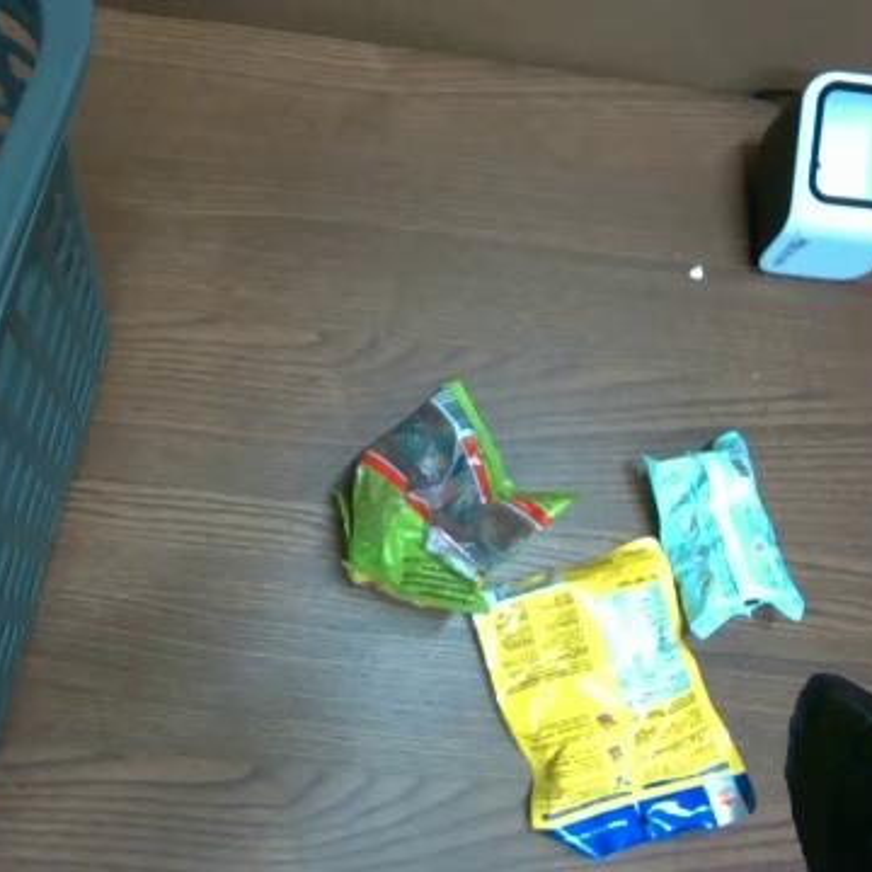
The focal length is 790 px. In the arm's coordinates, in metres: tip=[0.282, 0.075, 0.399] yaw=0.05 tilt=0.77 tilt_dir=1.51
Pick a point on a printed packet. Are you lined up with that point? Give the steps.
Printed packet: pixel (439, 517)
Spot straight below the gripper: (291, 690)
Offset right in the picture: about 0.084 m
Offset up in the picture: about 0.100 m
Picture right, in the arm's axes = (cos(yaw), sin(yaw)) = (cos(0.05), sin(0.05)) = (0.999, 0.050)
Picture up, in the arm's axes = (-sin(yaw), cos(yaw)) = (-0.050, 0.999)
Move = offset right * picture right + offset up * picture up = 0.084 * (0.999, 0.050) + 0.100 * (-0.050, 0.999) = (0.079, 0.104) m
Goal = tip + move = (0.282, 0.075) + (0.079, 0.104) = (0.361, 0.179) m
Length of the move = sqrt(0.079^2 + 0.104^2) = 0.131 m
Lined up (within 0.02 m)? 0.131 >= 0.02, so no
